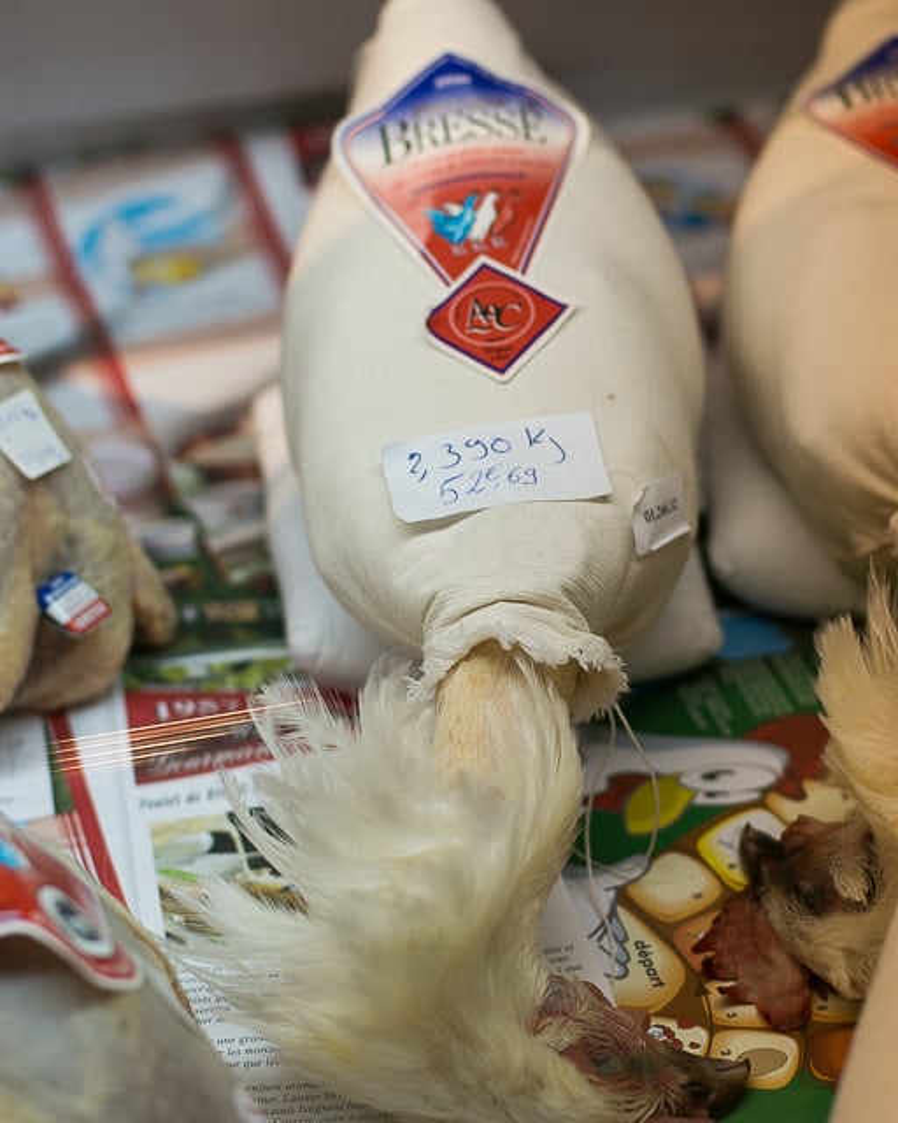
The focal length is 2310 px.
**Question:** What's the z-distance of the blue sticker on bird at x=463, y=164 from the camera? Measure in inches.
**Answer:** 35.2 inches.

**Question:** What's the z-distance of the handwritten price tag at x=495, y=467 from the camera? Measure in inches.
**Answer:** 31.0 inches.

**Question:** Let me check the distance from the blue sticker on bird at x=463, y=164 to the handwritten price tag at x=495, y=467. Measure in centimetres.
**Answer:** 16.2 centimetres.

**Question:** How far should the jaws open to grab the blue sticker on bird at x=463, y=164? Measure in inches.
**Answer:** 3.6 inches.

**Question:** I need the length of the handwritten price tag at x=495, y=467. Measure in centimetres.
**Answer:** 7.4 centimetres.

